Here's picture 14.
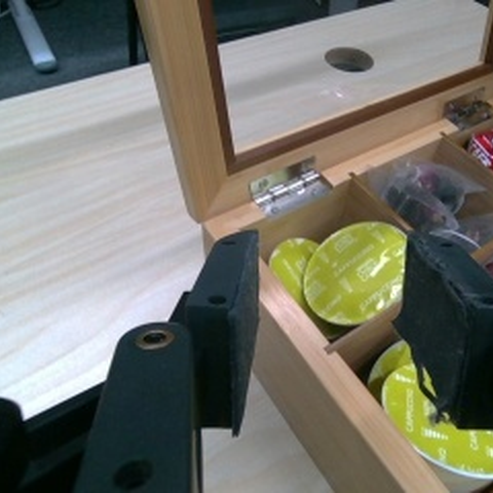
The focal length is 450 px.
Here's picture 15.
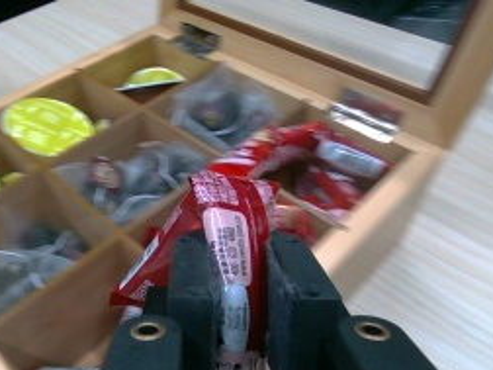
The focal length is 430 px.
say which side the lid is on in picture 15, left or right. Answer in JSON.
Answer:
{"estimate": "right"}
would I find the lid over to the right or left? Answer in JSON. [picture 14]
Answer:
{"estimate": "right"}
